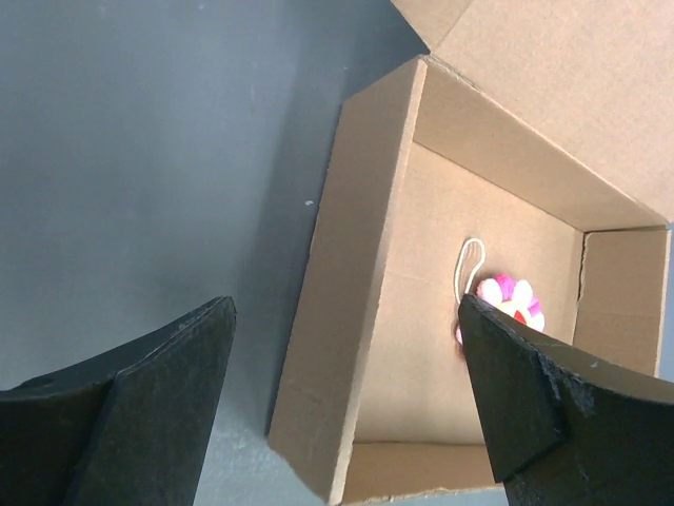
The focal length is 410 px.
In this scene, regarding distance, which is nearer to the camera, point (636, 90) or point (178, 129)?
point (178, 129)

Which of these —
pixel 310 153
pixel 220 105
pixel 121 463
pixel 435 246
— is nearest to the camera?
pixel 121 463

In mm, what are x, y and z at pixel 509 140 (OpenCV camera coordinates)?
(93, -63, 227)

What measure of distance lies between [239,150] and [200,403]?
0.389 feet

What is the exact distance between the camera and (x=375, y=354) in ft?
0.761

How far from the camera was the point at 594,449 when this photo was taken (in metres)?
0.068

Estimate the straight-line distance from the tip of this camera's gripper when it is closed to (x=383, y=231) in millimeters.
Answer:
33

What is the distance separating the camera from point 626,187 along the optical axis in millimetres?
259

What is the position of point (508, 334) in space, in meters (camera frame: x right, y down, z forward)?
(0.042, 0.021, 0.105)

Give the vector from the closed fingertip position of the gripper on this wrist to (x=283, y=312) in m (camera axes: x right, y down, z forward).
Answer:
(-0.030, 0.010, 0.056)

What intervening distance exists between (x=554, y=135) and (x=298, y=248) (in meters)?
0.149

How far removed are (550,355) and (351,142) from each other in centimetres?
14.1

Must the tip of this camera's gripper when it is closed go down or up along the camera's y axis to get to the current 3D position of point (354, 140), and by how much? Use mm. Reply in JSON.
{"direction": "up", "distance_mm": 74}

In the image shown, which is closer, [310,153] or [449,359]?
[310,153]

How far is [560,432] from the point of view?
78 mm

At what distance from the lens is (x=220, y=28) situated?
0.614ft

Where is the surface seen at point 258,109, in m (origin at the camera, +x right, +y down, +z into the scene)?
(-0.040, -0.069, 0.197)

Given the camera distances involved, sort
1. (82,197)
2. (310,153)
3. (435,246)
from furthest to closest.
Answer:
(435,246), (310,153), (82,197)

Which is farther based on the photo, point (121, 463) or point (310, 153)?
point (310, 153)

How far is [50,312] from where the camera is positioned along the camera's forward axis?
154 millimetres

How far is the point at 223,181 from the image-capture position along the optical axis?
0.619ft

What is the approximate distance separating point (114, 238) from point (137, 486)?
11.0 centimetres

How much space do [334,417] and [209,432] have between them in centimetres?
4.9

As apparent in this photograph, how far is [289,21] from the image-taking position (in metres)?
0.205

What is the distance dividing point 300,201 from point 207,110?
6.0cm

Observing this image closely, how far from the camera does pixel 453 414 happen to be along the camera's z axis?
0.265 metres

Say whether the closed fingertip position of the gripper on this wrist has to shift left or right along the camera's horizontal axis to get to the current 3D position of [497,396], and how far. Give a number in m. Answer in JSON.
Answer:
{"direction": "right", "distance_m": 0.041}
